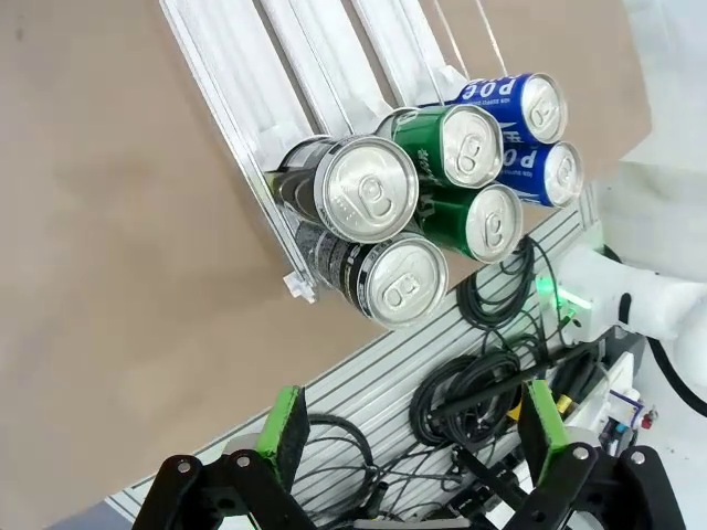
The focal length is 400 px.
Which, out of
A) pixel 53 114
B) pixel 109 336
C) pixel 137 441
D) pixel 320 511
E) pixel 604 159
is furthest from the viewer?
pixel 320 511

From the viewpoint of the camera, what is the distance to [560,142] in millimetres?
256

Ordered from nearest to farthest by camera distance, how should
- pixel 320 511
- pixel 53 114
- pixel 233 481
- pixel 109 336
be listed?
pixel 233 481
pixel 53 114
pixel 109 336
pixel 320 511

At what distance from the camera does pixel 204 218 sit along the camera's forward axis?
0.996ft

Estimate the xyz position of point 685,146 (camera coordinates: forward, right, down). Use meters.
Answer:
(1.189, 1.388, -0.512)

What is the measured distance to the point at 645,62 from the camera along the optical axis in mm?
1189

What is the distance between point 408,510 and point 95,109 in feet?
2.744

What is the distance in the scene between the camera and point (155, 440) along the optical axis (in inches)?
12.87

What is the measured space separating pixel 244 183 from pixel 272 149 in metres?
0.036

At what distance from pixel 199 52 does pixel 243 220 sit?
0.142 metres

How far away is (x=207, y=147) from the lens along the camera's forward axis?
29.0 cm

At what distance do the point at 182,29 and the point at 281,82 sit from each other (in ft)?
0.303

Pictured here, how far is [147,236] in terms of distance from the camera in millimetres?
287

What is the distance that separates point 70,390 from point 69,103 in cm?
24.3

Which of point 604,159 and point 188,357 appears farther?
point 604,159

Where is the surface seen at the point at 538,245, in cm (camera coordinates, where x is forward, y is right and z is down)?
(63.6, 31.9, -4.0)

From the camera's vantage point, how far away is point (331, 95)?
314 millimetres

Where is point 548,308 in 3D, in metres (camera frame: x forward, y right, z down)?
(0.716, 0.383, 0.077)

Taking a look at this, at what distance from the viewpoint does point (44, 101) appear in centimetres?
22.3

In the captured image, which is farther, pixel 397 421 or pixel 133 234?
pixel 397 421

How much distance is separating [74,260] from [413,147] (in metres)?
0.268

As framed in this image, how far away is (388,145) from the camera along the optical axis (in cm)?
19.4

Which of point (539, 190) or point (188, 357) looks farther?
point (188, 357)
